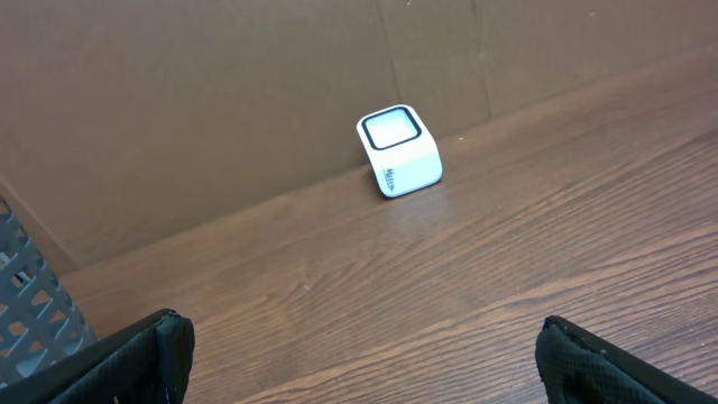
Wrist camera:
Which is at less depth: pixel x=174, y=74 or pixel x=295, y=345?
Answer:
pixel x=295, y=345
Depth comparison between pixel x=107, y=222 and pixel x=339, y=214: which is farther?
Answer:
pixel x=107, y=222
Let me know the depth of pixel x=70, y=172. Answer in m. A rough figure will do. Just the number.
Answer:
0.58
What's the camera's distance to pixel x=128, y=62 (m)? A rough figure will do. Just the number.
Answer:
0.52
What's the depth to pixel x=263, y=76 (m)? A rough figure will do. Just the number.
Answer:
0.56
